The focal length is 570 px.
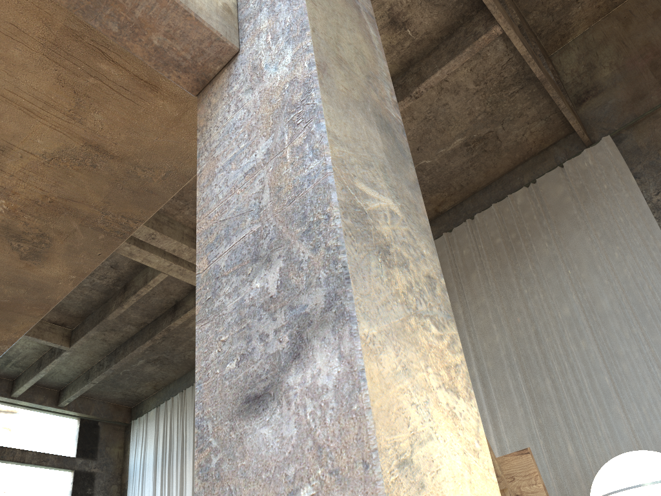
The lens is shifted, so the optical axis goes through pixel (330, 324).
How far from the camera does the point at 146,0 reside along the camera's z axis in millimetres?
2319

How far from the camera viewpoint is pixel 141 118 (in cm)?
342

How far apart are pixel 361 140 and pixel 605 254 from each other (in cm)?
907

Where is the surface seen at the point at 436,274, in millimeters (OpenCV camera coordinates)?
(393, -185, 2101)

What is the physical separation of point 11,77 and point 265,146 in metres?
1.91

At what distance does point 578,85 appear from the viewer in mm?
11531

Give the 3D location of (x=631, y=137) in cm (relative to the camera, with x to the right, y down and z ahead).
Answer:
(552, -342, 1040)

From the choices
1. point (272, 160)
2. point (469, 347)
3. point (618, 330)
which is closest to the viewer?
point (272, 160)

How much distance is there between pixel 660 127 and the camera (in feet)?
33.1

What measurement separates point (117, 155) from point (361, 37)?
1.81 meters

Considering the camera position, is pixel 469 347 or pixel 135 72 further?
pixel 469 347

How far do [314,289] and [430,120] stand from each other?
9874 mm

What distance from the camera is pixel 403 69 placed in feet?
31.6

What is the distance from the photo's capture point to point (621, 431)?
885 cm

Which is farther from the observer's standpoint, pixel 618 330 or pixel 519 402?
pixel 519 402

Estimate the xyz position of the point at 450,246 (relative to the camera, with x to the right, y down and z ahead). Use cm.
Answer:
(260, -170, 1229)

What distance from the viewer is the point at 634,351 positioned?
9070mm

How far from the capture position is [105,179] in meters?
3.80

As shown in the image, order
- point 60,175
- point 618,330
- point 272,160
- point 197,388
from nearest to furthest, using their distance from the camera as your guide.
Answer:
point 197,388
point 272,160
point 60,175
point 618,330

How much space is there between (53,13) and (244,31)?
1.04 meters

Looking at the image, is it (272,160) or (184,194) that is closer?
(272,160)

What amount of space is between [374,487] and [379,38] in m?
2.41

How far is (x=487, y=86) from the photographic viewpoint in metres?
10.1
